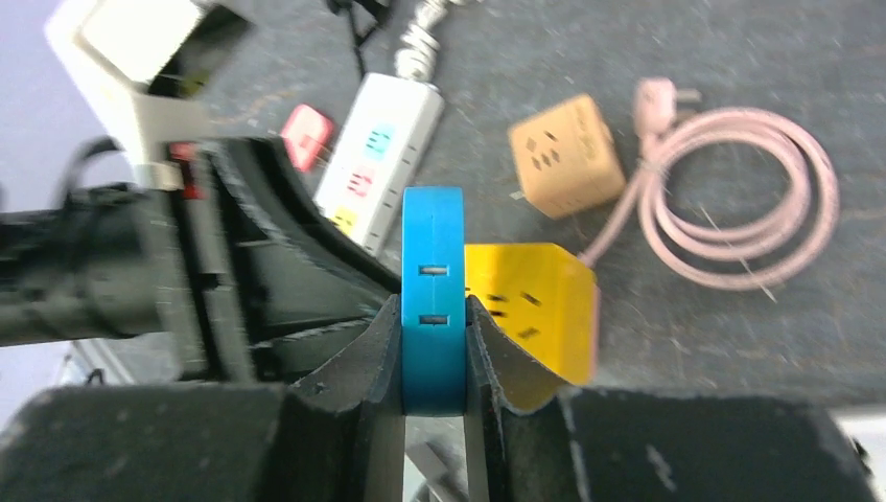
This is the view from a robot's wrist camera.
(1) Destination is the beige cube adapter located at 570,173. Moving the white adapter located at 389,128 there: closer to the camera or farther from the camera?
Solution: closer
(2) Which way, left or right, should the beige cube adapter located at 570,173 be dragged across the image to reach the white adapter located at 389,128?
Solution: left
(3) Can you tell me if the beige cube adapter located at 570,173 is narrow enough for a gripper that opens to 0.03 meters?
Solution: no
